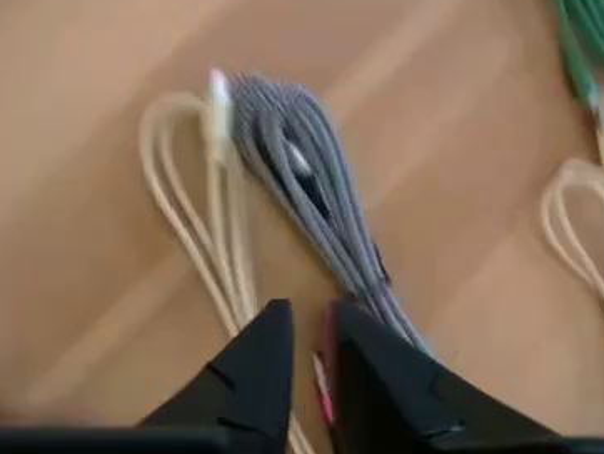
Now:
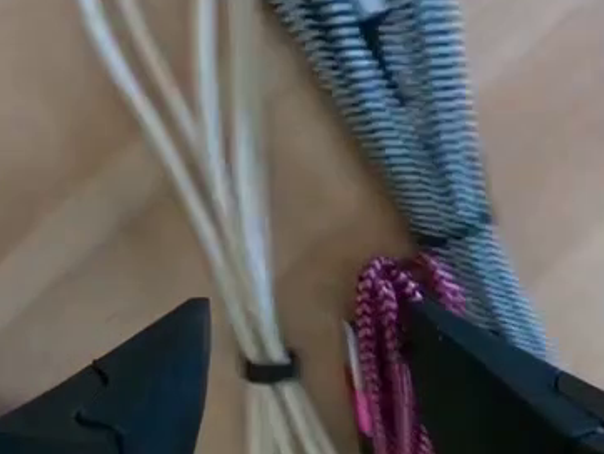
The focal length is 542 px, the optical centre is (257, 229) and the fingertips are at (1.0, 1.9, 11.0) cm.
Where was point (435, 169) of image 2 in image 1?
[349, 254]
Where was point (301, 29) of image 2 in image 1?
[267, 179]
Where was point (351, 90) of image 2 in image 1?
[298, 211]
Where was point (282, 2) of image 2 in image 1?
[257, 168]
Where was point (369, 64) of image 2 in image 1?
[306, 198]
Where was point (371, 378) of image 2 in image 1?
[330, 388]
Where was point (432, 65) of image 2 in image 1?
[341, 198]
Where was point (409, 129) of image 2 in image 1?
[332, 232]
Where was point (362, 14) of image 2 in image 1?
[300, 173]
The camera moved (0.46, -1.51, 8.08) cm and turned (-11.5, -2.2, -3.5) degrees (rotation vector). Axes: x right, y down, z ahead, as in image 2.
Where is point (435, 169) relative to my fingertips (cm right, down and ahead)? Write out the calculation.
Same point in image 1: (349, 254)
Lens distortion: small
With the camera's turn undone = (349, 254) rotated by (11.5, 2.2, 3.5) degrees = (373, 151)
Disparity in x = 373 − 435 = -62 px
Pixels from centre = 373 − 257 = 116 px
Depth = (focal length × move right − pixels from centre × move ahead) ÷ disparity = (542 × 0.46 − 116 × 8.08) ÷ (-62) = (249.32 − 937.28) ÷ (-62) = -687.96 ÷ (-62) = 11.1 cm
Right of the camera = (x − centre x) × depth ÷ focal length = (435 − 257) × 11.1 ÷ 542 = 3.6 cm
Down from the camera = (y − centre y) × depth ÷ focal length = (169 − 229) × 11.1 ÷ 542 = -1.2 cm
Offset = (right, down, depth) − fingertips = (3.6, -1.2, 11.1) − (1.0, 1.9, 11.0) = (2.6, -3.1, 0.1) cm
Between the fingers? no
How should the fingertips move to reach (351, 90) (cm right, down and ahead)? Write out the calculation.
Same point in image 1: (298, 211)
Lens distortion: small
With the camera's turn undone = (298, 211) rotated by (11.5, 2.2, 3.5) degrees = (325, 103)
Disparity in x = 325 − 351 = -26 px
Pixels from centre = 325 − 257 = 68 px
Depth = (focal length × move right − pixels from centre × move ahead) ÷ disparity = (542 × 0.46 − 68 × 8.08) ÷ (-26) = (249.32 − 549.44) ÷ (-26) = -300.12 ÷ (-26) = 11.5 cm
Right of the camera = (x − centre x) × depth ÷ focal length = (351 − 257) × 11.5 ÷ 542 = 2.0 cm
Down from the camera = (y − centre y) × depth ÷ focal length = (90 − 229) × 11.5 ÷ 542 = -2.9 cm
Offset = (right, down, depth) − fingertips = (2.0, -2.9, 11.5) − (1.0, 1.9, 11.0) = (1.0, -4.8, 0.5) cm
Between the fingers? no
